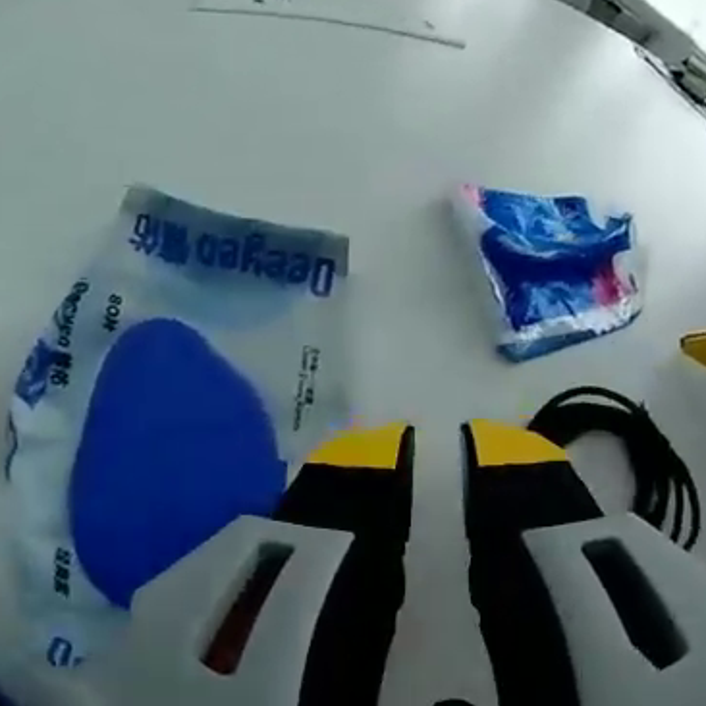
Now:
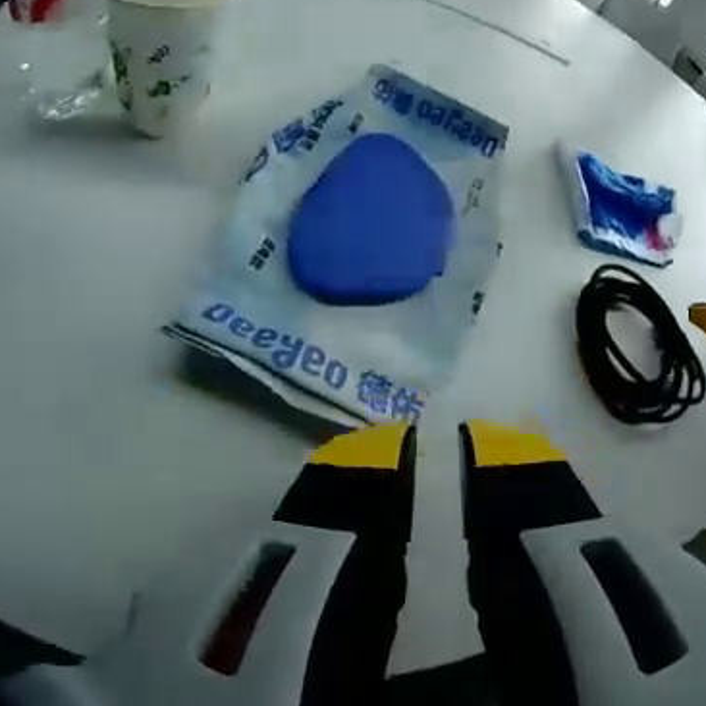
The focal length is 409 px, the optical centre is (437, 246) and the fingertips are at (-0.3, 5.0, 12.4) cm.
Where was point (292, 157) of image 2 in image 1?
[48, 405]
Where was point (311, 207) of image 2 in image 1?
[84, 489]
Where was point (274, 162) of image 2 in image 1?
[26, 438]
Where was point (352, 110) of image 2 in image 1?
[103, 292]
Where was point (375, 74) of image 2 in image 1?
[130, 207]
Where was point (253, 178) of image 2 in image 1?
[11, 471]
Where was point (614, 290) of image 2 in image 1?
[571, 418]
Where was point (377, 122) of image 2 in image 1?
[140, 299]
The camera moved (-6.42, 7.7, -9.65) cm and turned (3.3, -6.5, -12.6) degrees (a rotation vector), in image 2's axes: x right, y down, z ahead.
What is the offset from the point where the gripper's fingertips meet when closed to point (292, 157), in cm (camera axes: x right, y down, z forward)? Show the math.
In image 1: (48, 405)
Lens distortion: too large to triangulate
Depth ~ 19.3 cm
Right of the camera ~ -7.3 cm
Down from the camera ~ -4.5 cm
From the fingertips = (right, down, depth) - fingertips = (-7.3, -4.5, 19.3) - (-0.3, 5.0, 12.4) = (-7.0, -9.5, 6.9) cm
Would closing now pinch that exact spot? no
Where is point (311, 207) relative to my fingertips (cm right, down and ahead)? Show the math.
In image 1: (84, 489)
Lens distortion: too large to triangulate
Depth ~ 18.1 cm
Right of the camera ~ -5.8 cm
Down from the camera ~ -1.8 cm
From the fingertips = (right, down, depth) - fingertips = (-5.8, -1.8, 18.1) - (-0.3, 5.0, 12.4) = (-5.5, -6.8, 5.7) cm
Would closing now pinch that exact spot? no
